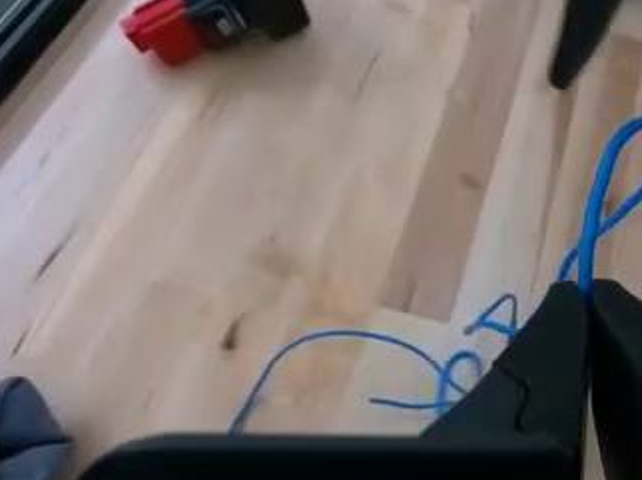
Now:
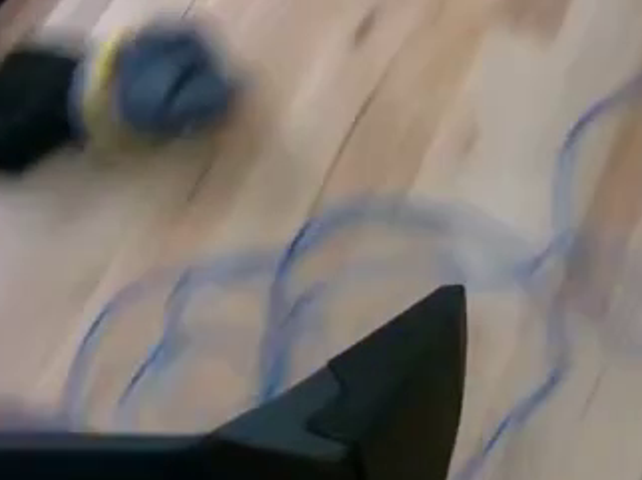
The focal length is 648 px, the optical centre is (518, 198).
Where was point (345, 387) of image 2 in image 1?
on the gripper
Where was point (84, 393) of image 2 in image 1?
out of view
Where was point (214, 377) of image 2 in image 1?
out of view
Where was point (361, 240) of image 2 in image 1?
out of view
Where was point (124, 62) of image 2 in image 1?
out of view
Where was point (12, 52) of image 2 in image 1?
out of view
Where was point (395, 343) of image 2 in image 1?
on the gripper
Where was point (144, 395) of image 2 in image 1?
out of view
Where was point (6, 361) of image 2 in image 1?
out of view
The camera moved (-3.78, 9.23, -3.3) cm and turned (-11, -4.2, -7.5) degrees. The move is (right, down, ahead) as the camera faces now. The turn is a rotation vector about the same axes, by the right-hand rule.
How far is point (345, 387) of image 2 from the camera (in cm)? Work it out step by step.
In image 1: it moves with the camera, so can't triangulate
Depth ≈ 6.9 cm
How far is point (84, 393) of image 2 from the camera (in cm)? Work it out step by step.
In image 1: out of view, so can't triangulate
Depth ≈ 32.1 cm
